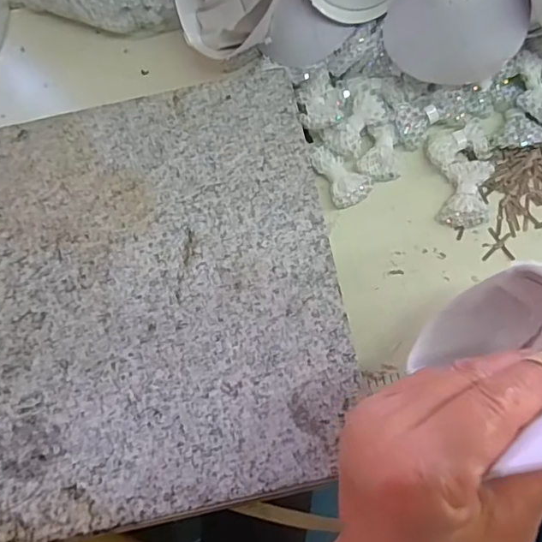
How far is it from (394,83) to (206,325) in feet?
0.752

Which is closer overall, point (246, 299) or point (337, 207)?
point (246, 299)

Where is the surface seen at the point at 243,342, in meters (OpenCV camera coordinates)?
(-0.016, 0.045, 0.346)

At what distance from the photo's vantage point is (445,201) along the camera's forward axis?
0.384 m

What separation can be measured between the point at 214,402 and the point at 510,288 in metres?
0.184

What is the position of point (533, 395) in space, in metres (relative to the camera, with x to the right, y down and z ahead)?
(0.090, 0.042, 0.180)

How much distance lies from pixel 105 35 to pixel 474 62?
327mm

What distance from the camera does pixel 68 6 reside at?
476 millimetres

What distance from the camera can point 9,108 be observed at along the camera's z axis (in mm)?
478

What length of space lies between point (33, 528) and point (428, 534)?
0.250 meters

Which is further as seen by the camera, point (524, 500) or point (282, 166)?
point (282, 166)

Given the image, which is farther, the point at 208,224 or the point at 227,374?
the point at 208,224

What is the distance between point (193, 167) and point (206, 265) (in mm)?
79

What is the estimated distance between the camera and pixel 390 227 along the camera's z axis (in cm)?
38.7

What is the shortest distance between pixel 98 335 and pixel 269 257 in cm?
12.1

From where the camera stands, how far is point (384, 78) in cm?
40.4

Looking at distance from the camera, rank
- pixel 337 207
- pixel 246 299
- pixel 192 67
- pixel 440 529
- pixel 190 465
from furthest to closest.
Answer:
1. pixel 192 67
2. pixel 337 207
3. pixel 246 299
4. pixel 190 465
5. pixel 440 529

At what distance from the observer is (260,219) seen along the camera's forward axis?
375mm

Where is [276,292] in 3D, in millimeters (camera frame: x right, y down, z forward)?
(5, 13, 354)

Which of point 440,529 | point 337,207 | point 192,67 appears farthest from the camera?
point 192,67

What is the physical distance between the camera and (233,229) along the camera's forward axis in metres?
0.376

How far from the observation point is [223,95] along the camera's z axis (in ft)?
1.374

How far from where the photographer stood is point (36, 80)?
487 millimetres
